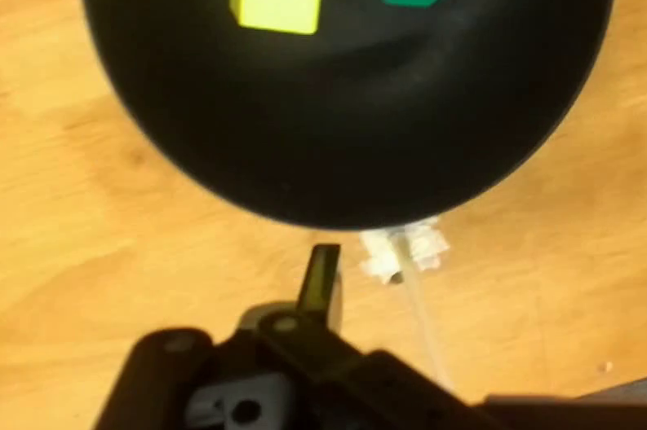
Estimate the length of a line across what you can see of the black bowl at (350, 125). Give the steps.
True span ≈ 16.2 cm
Edges: (104, 63), (592, 63)
Span in the image = 592 − 104 = 488 px
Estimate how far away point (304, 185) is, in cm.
24.0
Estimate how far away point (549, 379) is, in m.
0.413
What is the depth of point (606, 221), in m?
0.346
